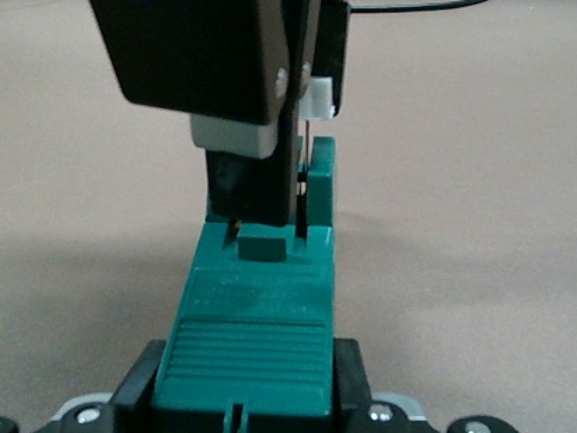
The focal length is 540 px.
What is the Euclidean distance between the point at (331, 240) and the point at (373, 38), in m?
Roughly 0.306 meters
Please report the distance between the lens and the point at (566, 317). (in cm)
Roughly 18.7 centimeters
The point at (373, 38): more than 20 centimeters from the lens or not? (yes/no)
Yes
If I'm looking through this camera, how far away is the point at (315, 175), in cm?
Roughly 17.3 centimeters
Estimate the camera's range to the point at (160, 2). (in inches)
Roughly 3.9 inches
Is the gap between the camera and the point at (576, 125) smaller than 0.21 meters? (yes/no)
No
